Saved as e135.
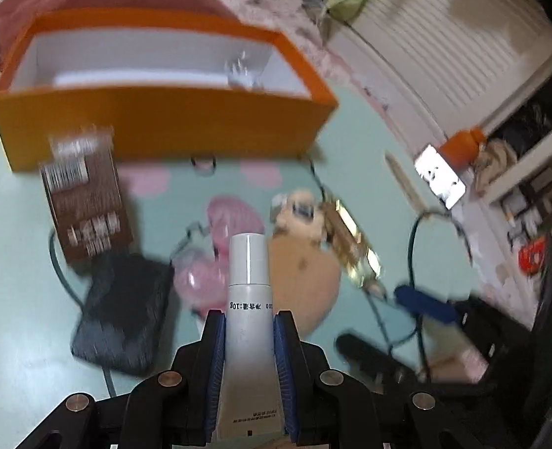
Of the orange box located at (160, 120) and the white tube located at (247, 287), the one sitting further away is the orange box.
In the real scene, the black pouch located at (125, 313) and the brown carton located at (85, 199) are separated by 6.0 cm, point to point.
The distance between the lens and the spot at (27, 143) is 13.4 cm.
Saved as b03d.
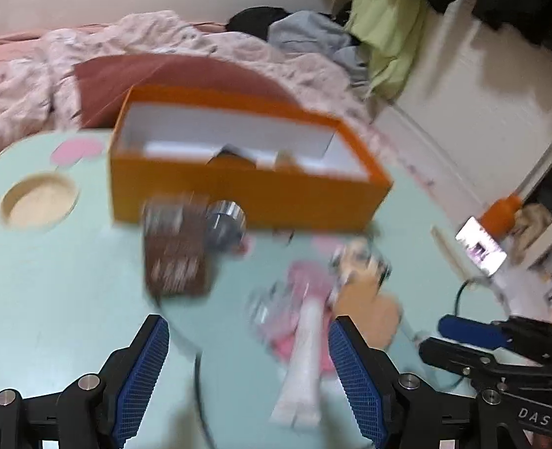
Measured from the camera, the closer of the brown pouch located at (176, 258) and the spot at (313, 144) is the brown pouch located at (176, 258).
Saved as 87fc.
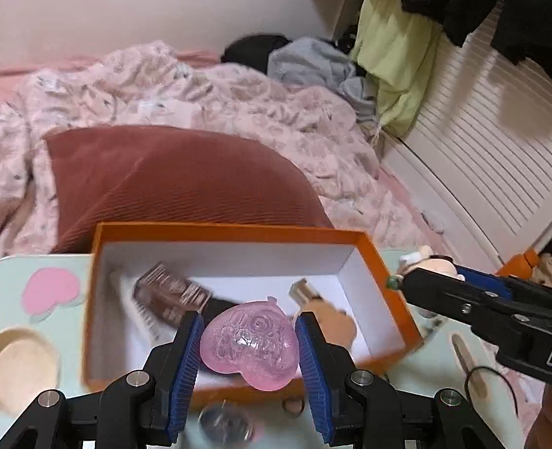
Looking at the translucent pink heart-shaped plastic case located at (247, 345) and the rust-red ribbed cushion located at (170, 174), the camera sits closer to the translucent pink heart-shaped plastic case.
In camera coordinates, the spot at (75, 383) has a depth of 16.4 cm.
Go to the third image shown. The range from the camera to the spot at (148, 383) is 6.7 cm.
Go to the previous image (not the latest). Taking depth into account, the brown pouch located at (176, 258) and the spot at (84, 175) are 15.2 cm apart.
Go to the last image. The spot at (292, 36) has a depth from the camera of 115.0 cm.
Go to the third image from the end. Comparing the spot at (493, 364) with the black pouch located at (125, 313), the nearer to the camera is the black pouch located at (125, 313).
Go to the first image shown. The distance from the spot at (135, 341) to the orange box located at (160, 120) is 13.0 cm.
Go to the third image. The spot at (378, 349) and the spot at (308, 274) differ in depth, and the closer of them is the spot at (378, 349).
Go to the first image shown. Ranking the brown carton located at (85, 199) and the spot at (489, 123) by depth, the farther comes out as the spot at (489, 123).
